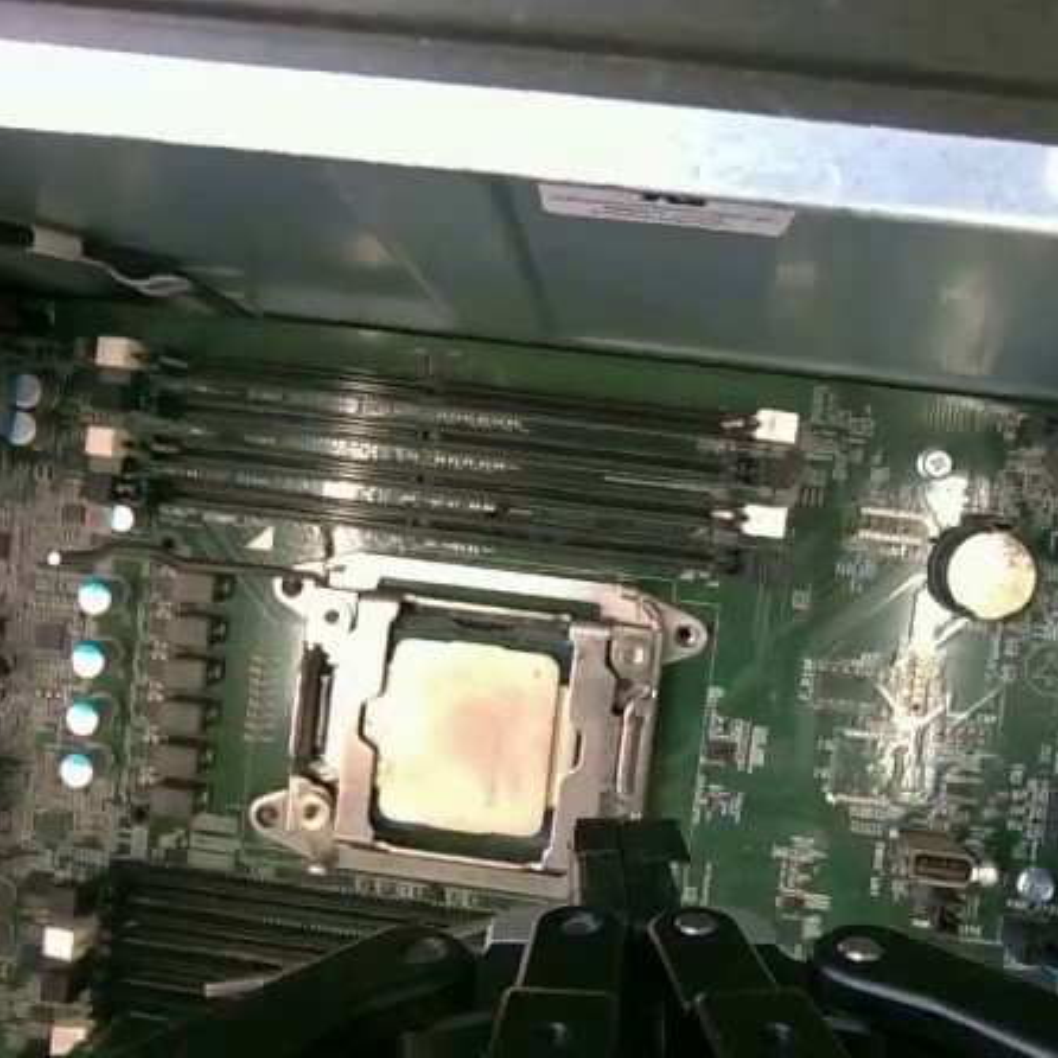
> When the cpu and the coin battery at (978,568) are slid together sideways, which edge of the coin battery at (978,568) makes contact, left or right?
left
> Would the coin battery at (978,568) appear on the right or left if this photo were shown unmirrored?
right
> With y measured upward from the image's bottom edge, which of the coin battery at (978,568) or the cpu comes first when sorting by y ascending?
the cpu
